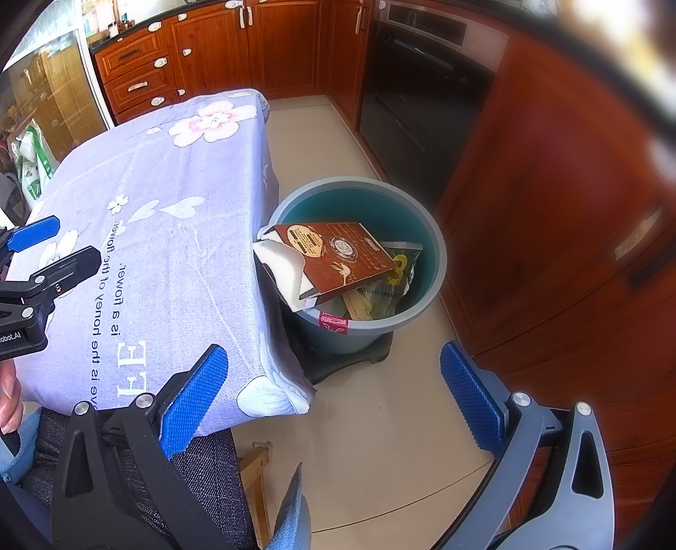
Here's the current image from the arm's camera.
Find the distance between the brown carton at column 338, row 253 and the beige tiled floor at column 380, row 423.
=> approx. 50 cm
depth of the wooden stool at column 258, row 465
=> approx. 41 cm
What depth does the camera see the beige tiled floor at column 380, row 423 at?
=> approx. 58 cm
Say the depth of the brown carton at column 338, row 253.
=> approx. 32 cm
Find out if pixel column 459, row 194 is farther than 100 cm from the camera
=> no
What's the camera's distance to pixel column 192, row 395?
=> approx. 8 cm
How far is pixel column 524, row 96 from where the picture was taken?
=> approx. 25 cm
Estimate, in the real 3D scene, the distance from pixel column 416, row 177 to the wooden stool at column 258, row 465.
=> approx. 82 cm
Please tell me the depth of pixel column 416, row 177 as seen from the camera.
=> approx. 68 cm
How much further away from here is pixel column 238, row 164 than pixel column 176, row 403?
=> approx. 24 cm
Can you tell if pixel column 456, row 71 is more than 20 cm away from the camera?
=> yes
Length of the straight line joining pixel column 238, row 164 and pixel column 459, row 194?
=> approx. 45 cm
